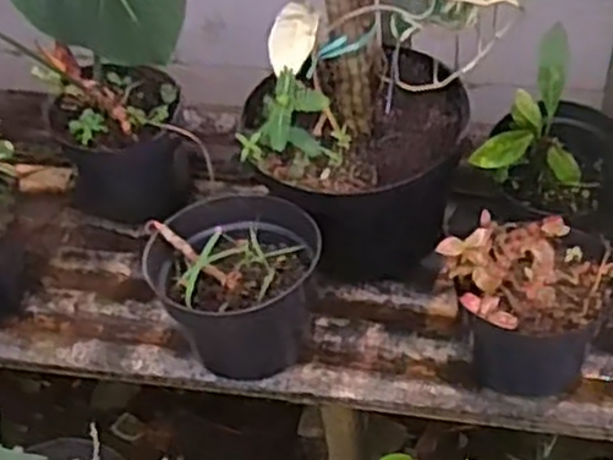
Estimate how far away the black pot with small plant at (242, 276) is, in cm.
94.1
